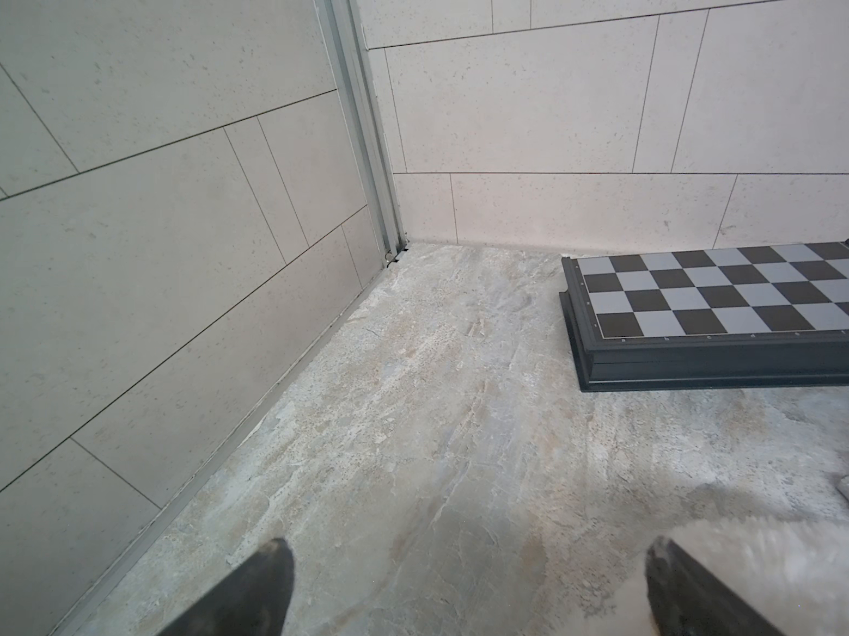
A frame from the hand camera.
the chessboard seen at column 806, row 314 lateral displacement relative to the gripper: Right: 24 cm.
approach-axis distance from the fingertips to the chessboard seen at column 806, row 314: 17 cm.
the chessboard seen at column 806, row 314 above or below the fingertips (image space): Above.
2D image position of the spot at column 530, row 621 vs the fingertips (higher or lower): Lower.
